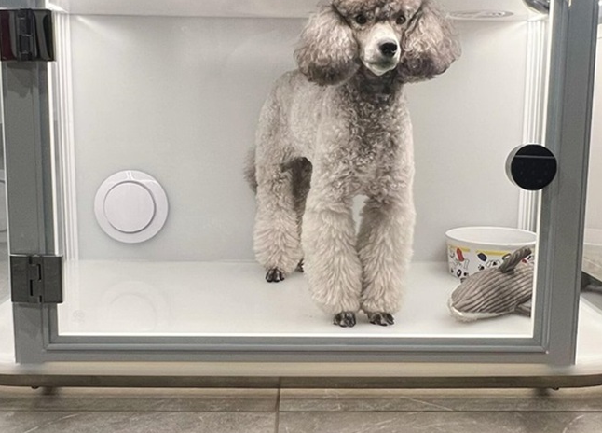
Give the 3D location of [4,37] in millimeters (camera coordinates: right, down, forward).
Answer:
(-397, -238, 835)

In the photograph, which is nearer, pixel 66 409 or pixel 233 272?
pixel 66 409

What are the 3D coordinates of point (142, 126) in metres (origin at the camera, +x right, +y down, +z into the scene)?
(-0.28, -0.16, 1.11)

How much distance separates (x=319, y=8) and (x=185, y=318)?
0.52 metres

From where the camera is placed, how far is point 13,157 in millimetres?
855

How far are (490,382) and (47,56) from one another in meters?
0.77

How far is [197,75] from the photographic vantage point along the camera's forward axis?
1098 mm

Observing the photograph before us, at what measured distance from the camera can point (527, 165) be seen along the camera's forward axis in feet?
2.89

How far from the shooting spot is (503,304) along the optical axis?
102cm

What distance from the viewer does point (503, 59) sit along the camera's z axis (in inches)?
42.0

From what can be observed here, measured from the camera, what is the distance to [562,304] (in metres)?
0.91

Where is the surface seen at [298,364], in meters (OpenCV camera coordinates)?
(0.00, 0.21, 0.92)

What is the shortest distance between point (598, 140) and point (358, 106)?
0.37 metres

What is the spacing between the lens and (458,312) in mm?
1016

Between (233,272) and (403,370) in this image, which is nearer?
(403,370)

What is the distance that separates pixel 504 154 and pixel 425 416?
0.43m

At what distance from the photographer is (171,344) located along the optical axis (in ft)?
3.00

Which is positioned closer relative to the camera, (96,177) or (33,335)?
(33,335)

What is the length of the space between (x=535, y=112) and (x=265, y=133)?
0.46 m

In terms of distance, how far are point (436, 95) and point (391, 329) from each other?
1.29ft

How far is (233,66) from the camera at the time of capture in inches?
42.7
